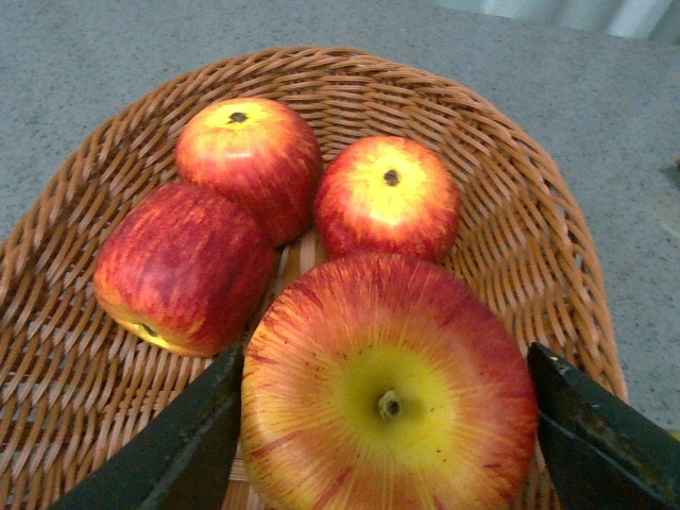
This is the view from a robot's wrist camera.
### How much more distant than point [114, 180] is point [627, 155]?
99 millimeters

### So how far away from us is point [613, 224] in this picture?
269 millimeters

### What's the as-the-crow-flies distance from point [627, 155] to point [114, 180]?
336 millimeters

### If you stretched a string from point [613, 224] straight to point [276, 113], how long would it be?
222 millimeters

